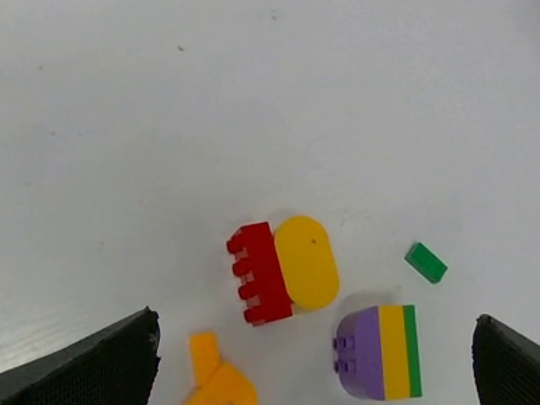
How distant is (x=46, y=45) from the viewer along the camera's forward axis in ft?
1.265

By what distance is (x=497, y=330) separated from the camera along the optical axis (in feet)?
0.395

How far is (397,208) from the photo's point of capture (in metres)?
0.428

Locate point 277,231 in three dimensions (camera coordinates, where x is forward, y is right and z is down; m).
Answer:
(0.361, 0.005, 0.020)

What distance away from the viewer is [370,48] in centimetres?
46.5

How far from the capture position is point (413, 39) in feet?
1.578

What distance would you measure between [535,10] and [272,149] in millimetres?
331

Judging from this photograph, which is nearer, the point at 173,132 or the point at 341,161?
the point at 173,132

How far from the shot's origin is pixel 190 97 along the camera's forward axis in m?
0.404

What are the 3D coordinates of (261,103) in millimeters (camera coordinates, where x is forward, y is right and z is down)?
(420, -5, -73)

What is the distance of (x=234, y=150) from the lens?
40.2 centimetres

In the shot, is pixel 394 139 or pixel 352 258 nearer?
pixel 352 258

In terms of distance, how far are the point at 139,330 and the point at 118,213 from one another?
0.238 m

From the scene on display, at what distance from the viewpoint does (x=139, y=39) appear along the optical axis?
0.406 metres

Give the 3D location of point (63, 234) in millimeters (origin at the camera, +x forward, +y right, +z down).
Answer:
(353, -126, 21)

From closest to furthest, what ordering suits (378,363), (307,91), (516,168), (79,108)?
1. (378,363)
2. (79,108)
3. (307,91)
4. (516,168)

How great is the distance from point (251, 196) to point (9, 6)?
19.6 centimetres

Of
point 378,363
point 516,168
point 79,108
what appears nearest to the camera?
point 378,363

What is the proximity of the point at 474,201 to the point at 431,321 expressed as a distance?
11.5cm

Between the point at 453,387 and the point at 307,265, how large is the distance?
15.8 cm

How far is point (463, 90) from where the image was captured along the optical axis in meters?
0.483

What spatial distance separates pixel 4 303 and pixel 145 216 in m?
0.096
